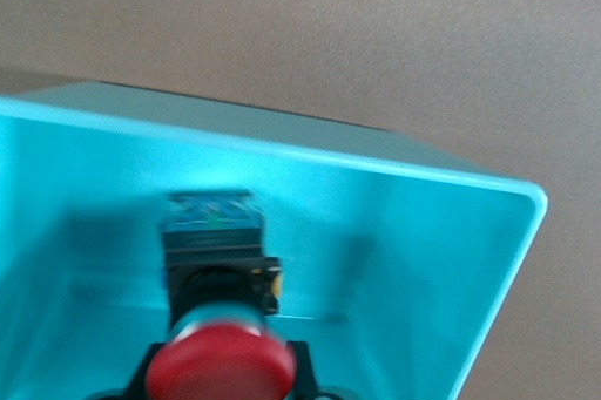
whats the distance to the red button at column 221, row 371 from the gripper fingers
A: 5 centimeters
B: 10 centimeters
A
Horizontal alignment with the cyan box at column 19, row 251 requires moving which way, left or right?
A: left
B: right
A
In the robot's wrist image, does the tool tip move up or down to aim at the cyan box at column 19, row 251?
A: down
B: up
B
